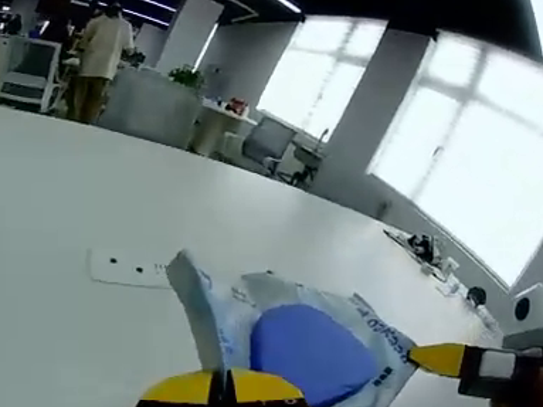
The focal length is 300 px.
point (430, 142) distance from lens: 2.381 meters.
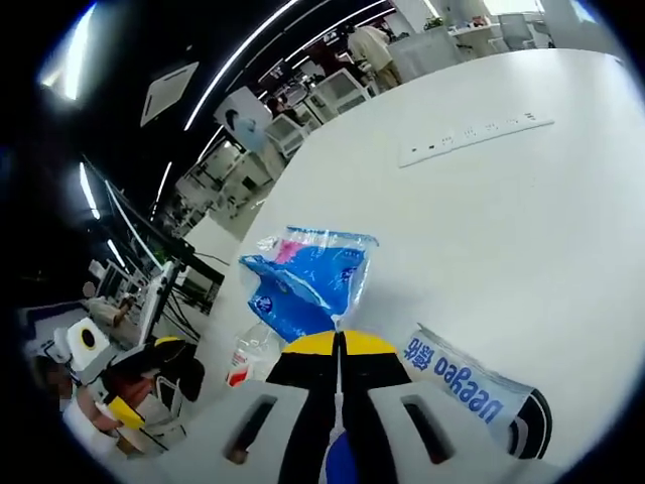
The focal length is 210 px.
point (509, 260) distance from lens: 0.138 meters.
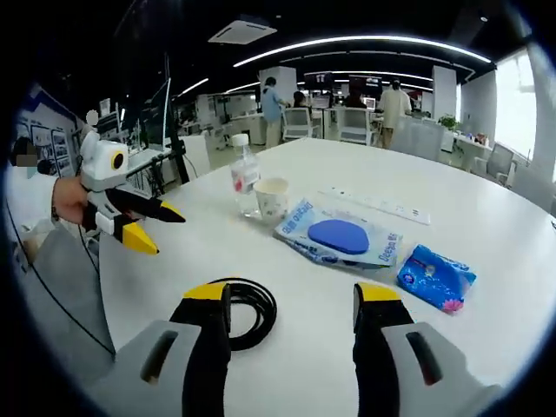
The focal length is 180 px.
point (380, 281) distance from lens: 0.228 meters.
